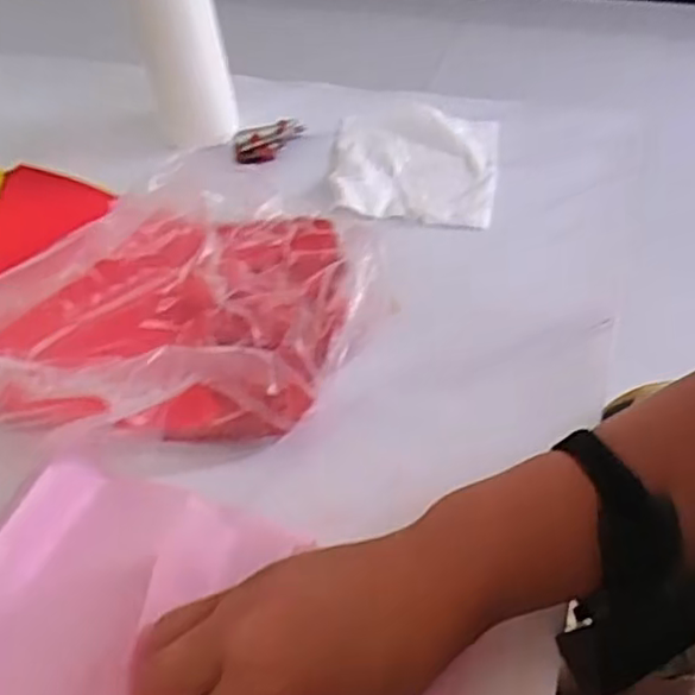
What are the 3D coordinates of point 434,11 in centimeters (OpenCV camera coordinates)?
(14.5, -55.4, 131.9)

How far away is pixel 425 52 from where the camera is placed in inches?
51.78

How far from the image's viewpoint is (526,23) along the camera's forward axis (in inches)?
49.33

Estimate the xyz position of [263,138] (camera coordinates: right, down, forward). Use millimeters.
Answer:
(-66, -165, 634)

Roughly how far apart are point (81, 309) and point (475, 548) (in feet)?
0.851

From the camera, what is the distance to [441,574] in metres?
0.313

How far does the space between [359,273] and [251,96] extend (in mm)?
314

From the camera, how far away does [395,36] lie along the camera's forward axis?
52.77 inches

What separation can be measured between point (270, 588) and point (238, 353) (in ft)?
0.474

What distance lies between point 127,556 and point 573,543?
21.4 cm

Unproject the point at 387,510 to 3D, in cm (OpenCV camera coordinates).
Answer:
(2.2, 8.9, 42.0)

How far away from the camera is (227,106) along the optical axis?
2.352 ft

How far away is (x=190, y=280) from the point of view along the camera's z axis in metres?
0.464

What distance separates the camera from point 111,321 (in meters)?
0.452

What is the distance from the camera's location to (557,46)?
4.041 feet

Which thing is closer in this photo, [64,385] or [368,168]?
[64,385]

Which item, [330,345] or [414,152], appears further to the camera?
[414,152]

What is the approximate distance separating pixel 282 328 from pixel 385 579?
20.0 cm

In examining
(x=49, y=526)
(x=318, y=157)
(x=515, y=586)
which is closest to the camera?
(x=515, y=586)

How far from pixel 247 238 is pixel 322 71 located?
0.990 metres

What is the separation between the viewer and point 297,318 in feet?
1.582

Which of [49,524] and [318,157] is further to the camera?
[318,157]

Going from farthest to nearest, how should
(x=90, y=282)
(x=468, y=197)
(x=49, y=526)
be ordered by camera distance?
(x=468, y=197) → (x=90, y=282) → (x=49, y=526)
